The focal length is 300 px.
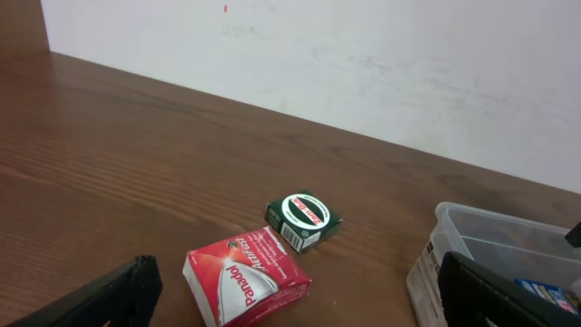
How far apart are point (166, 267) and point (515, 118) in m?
0.63

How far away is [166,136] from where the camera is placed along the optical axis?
43.9 cm

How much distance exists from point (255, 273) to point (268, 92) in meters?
0.42

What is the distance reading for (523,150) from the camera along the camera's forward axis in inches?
22.94

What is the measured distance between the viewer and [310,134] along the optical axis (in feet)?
1.84

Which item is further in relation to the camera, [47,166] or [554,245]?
[47,166]

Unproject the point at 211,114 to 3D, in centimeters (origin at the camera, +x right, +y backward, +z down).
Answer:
(-15.0, -52.9, -8.9)

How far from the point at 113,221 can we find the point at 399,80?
495 mm

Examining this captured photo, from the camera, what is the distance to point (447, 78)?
0.53 metres

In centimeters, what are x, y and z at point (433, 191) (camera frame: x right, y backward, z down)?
(23.5, -49.7, 4.5)

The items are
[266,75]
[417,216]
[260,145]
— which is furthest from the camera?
[266,75]

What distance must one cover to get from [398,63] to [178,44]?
0.41 metres

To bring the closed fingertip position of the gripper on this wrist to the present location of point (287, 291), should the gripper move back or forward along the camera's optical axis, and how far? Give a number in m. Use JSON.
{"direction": "forward", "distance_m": 0.147}

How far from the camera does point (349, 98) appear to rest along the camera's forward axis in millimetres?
569

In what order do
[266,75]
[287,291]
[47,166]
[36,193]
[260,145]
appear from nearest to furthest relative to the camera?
[287,291]
[36,193]
[47,166]
[260,145]
[266,75]

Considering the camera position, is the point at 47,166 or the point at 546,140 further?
the point at 546,140

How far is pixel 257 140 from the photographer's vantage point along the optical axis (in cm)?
49.5

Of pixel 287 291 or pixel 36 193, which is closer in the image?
pixel 287 291

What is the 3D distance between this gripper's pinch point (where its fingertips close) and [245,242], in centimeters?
17.8

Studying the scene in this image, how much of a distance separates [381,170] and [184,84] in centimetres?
42.0

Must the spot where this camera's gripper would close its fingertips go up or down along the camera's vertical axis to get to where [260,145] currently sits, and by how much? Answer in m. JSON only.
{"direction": "up", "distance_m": 0.064}

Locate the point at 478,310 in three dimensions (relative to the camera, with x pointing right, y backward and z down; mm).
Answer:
(40, -64, 32)

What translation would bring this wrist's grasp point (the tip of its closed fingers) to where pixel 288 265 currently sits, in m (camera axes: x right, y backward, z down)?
(-0.005, -0.157, 0.053)

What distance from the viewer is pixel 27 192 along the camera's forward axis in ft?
0.96

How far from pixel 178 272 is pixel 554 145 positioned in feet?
2.29

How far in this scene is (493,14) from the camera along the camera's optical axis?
1.534 feet

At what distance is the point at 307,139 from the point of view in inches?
21.35
